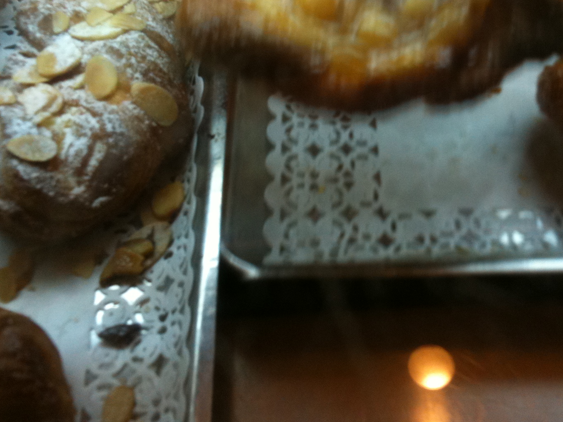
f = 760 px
In real life, the sliced almond near [95, 31] is about 2.1 centimeters long.
The sliced almond near [95, 31] lies at roughly 27.7 centimeters from the camera.
The pastry near [358, 24] lies at a distance from the sliced almond near [95, 31] of about 12.9 centimeters.
